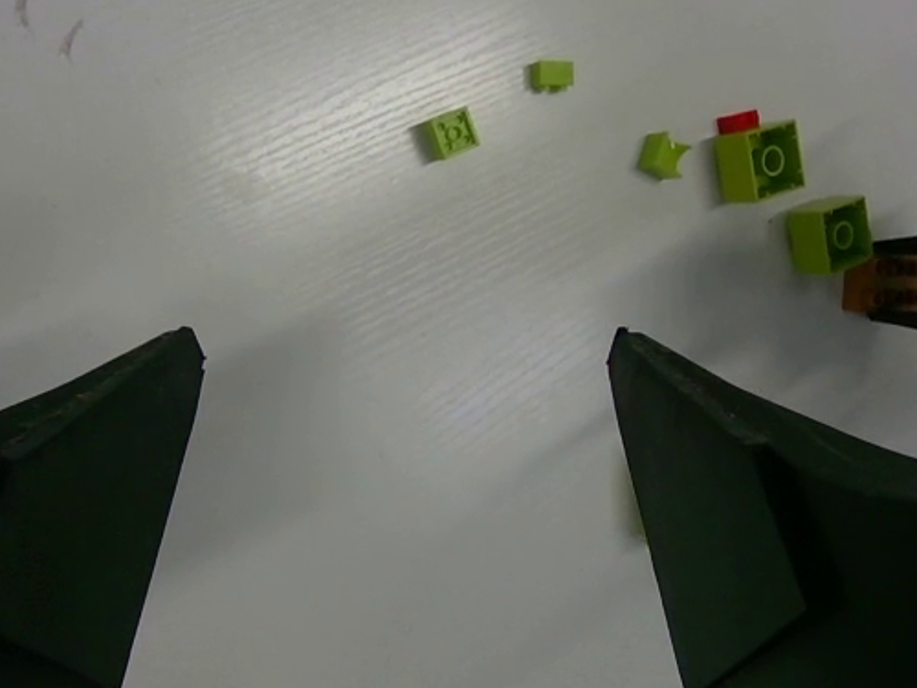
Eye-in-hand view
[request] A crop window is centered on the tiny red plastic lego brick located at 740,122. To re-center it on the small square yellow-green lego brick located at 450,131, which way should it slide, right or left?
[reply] left
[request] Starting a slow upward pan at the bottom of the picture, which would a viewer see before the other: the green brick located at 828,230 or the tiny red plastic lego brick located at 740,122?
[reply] the green brick
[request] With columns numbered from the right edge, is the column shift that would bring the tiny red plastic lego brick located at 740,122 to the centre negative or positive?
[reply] positive
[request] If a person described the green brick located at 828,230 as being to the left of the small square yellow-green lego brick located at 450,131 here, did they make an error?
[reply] yes
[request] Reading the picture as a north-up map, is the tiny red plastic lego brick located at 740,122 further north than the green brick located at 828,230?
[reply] yes
